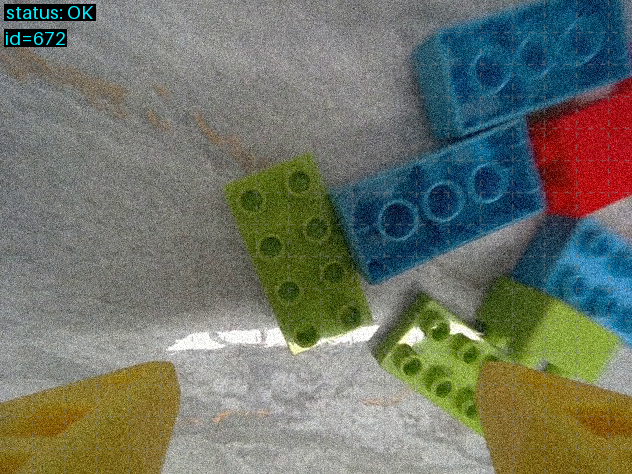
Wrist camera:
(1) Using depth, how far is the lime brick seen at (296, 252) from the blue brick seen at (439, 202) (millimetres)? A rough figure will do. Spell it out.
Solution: fifty millimetres
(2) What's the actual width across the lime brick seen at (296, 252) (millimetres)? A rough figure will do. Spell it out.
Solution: thirty-one millimetres
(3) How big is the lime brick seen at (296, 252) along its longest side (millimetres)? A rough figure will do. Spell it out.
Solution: sixty-one millimetres
